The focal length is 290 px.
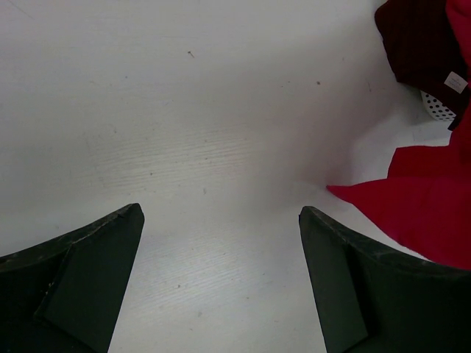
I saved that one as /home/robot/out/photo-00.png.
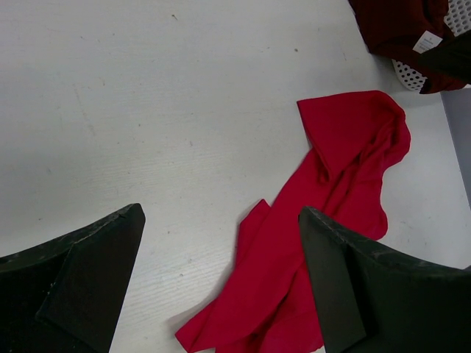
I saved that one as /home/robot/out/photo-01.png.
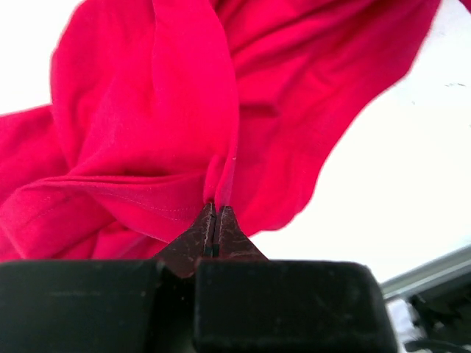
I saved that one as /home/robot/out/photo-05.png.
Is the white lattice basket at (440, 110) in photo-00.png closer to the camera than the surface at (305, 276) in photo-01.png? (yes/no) no
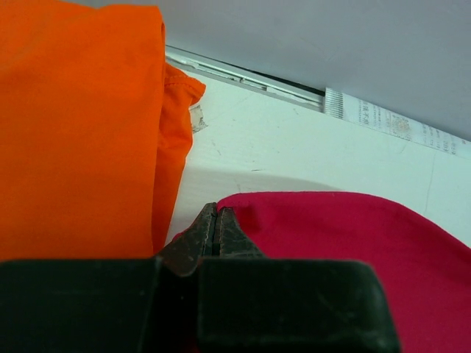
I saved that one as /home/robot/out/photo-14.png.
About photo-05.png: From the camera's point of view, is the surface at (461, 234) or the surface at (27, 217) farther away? surface at (461, 234)
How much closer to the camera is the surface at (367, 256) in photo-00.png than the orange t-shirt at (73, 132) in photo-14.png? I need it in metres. 0.095
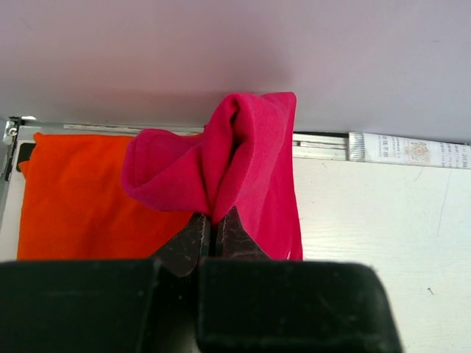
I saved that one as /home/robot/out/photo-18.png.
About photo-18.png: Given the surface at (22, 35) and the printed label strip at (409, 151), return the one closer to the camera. surface at (22, 35)
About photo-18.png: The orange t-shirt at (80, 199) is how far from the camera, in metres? 0.293
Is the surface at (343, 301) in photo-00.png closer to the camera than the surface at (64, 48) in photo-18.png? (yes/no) yes
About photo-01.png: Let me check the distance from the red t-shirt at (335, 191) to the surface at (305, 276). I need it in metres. 0.143
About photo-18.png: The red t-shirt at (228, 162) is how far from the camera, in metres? 0.124
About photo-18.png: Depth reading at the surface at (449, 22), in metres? 0.215
